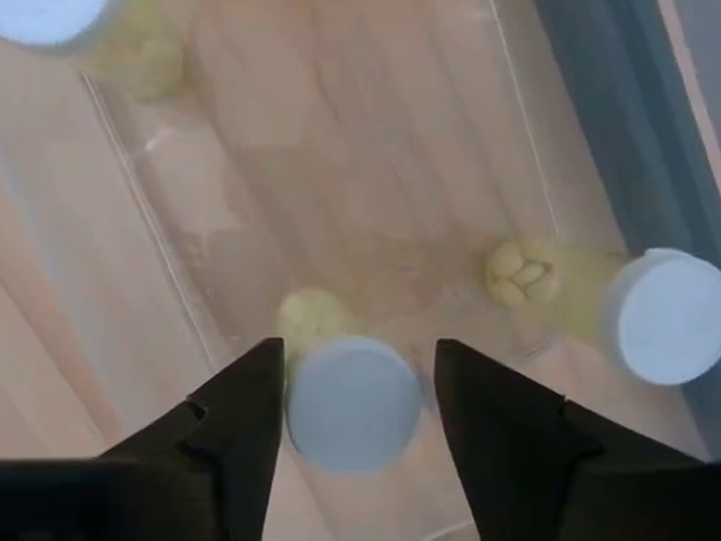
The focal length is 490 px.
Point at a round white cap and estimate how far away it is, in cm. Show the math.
Position in the image: (355, 385)
Endpoints: (354, 337), (354, 471)
Span in pixels = 471 - 337 = 134 px
True span ≈ 2.5 cm
Distance from the camera = focal length * true span / span in pixels = 490 * 2.5 / 134 = 9.1 cm
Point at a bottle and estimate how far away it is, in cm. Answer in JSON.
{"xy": [648, 307], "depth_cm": 8.7}
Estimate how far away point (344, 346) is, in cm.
8.6
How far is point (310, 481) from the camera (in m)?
0.159
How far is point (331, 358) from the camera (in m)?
0.085
